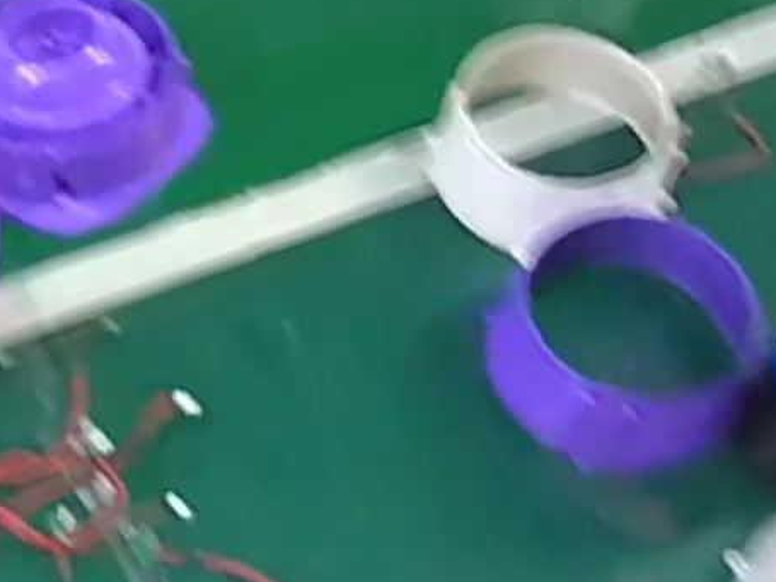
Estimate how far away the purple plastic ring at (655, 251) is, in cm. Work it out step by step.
Opposite edges: (485, 344), (770, 344)
Physical span ~ 14.1 cm
Span in the image = 770 - 485 = 285 px
Focal length ~ 1200 px
Distance from the camera = focal length * physical span / span in the image = 1200 * 14.1 / 285 = 59.4 cm
